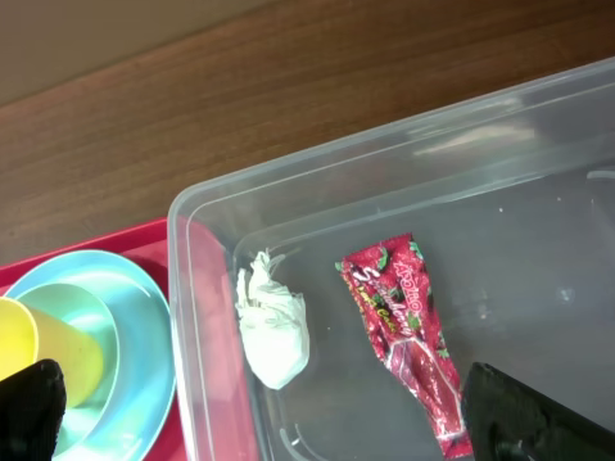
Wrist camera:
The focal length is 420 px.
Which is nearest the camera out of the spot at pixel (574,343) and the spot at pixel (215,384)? The spot at pixel (215,384)
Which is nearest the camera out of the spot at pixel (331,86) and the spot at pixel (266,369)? The spot at pixel (266,369)
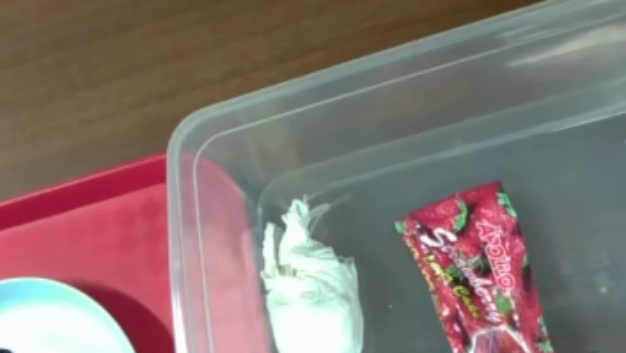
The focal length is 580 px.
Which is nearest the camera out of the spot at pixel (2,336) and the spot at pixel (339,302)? The spot at pixel (339,302)
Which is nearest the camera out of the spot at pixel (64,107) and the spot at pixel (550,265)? The spot at pixel (550,265)
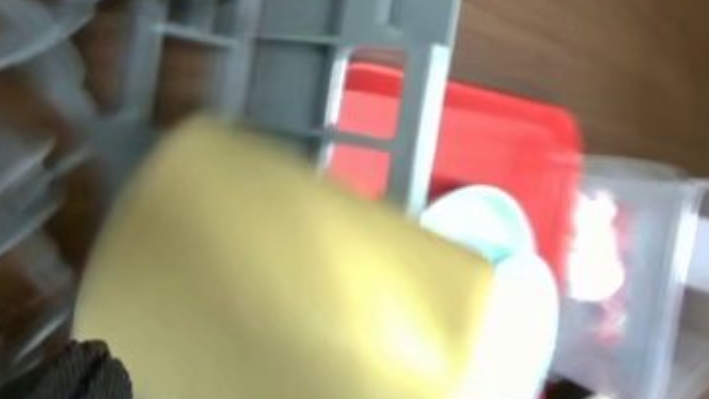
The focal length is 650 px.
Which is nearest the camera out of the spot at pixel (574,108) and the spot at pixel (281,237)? The spot at pixel (281,237)
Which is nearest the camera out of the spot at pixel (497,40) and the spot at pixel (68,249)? The spot at pixel (68,249)
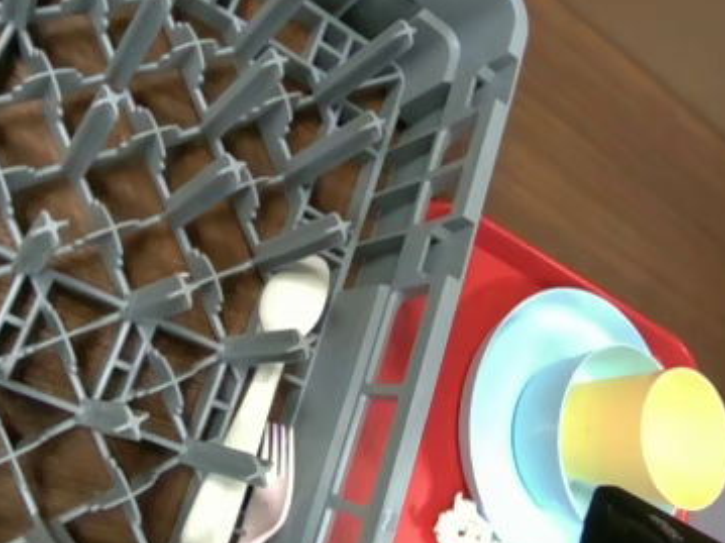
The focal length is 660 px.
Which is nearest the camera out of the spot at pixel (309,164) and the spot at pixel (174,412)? The spot at pixel (174,412)
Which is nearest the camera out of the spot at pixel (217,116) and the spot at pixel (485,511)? The spot at pixel (217,116)
